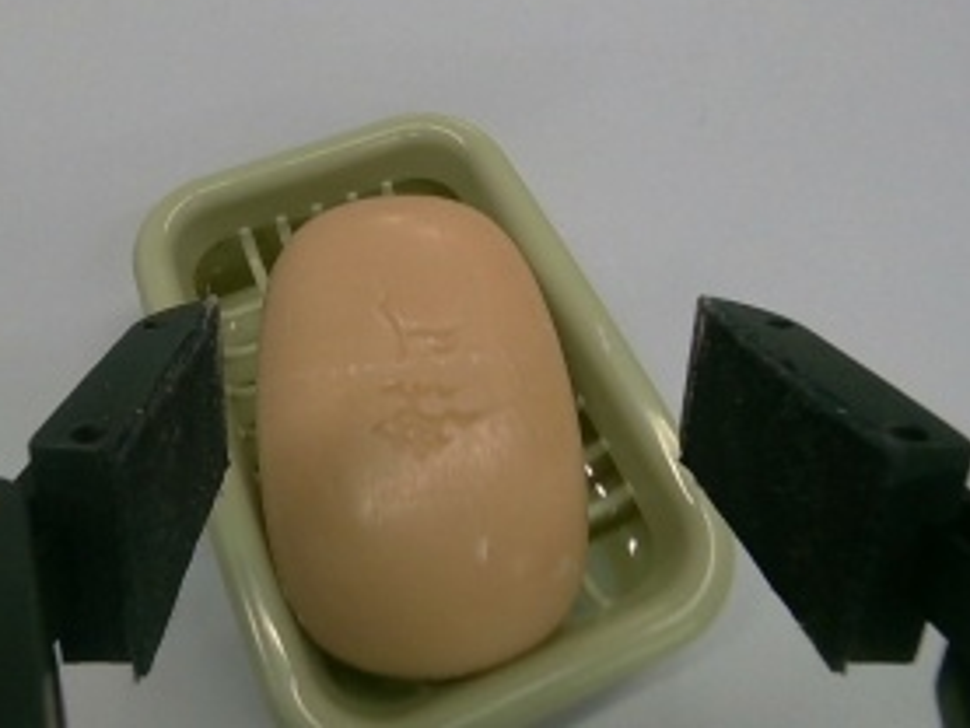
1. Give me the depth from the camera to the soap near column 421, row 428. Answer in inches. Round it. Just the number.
5
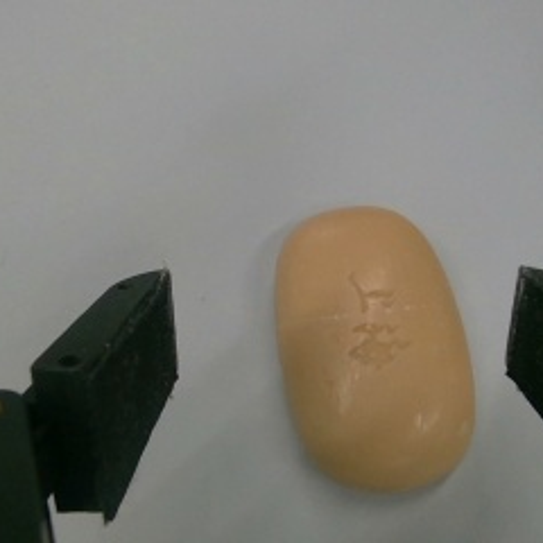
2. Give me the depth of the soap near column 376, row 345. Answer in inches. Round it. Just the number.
6
